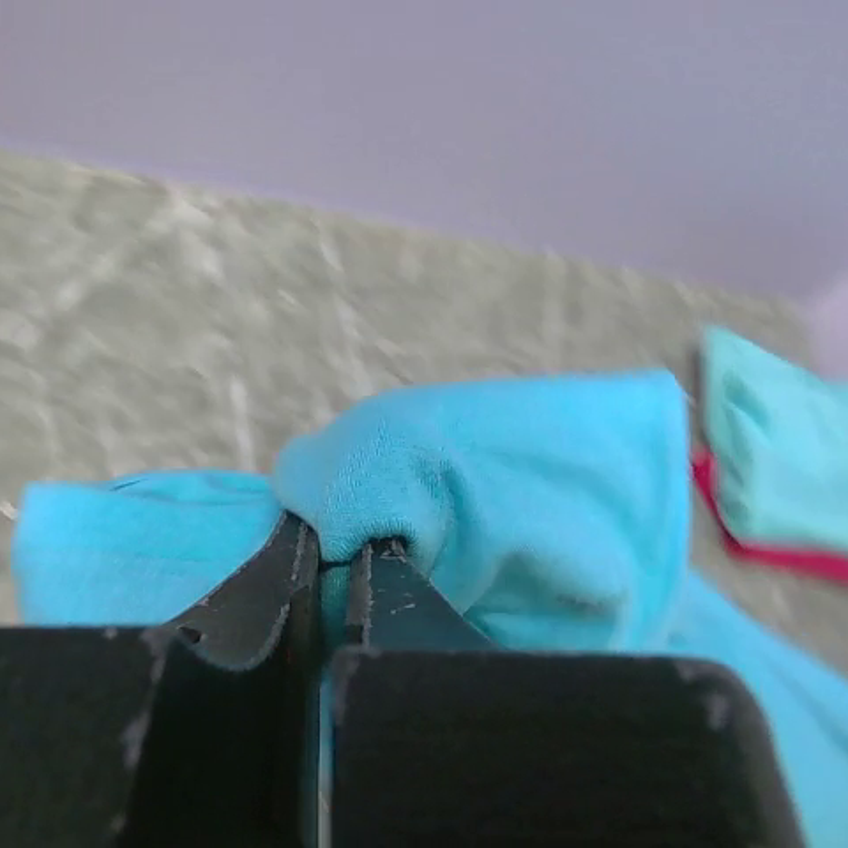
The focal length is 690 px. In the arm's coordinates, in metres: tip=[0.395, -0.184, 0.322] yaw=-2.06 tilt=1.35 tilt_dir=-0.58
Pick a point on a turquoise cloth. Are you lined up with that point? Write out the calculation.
Turquoise cloth: at (537, 493)
Going straight down, the gripper lands at: (348, 510)
Error right in the image: about 0.034 m
Error up in the image: about 0.001 m
Image right, in the arm's axes = (cos(yaw), sin(yaw)) = (cos(-2.06), sin(-2.06)) = (-0.470, -0.883)
Image up, in the arm's axes = (-sin(yaw), cos(yaw)) = (0.883, -0.470)
Move = error right * image right + error up * image up = 0.034 * (-0.470, -0.883) + 0.001 * (0.883, -0.470) = (-0.015, -0.030) m
New position = tip + move = (0.395, -0.184) + (-0.015, -0.030) = (0.380, -0.214) m
Distance to move = sqrt((-0.015)^2 + (-0.030)^2) = 0.034 m
Lined up (within 0.02 m)? 0.034 >= 0.02, so no
